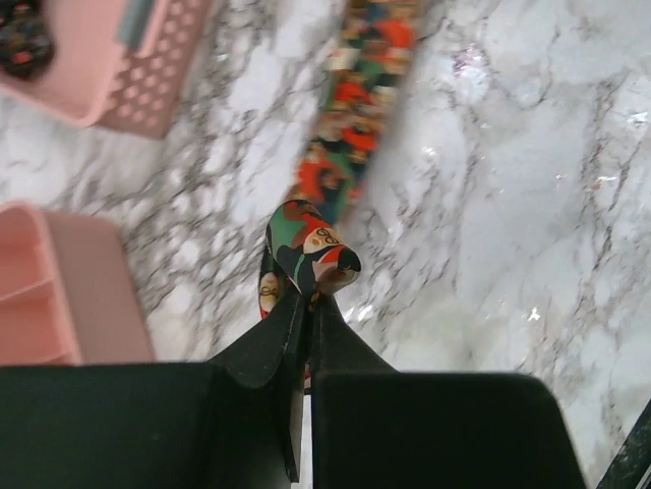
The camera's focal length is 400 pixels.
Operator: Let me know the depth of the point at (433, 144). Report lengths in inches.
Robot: 11.6in.
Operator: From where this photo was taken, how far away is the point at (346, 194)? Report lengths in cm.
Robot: Close to 28.3cm.
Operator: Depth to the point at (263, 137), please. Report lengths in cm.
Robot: Approximately 33.4cm.
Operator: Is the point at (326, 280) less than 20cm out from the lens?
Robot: yep
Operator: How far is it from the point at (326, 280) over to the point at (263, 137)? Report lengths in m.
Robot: Around 0.237m.
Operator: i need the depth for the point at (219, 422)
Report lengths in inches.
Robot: Roughly 1.6in.
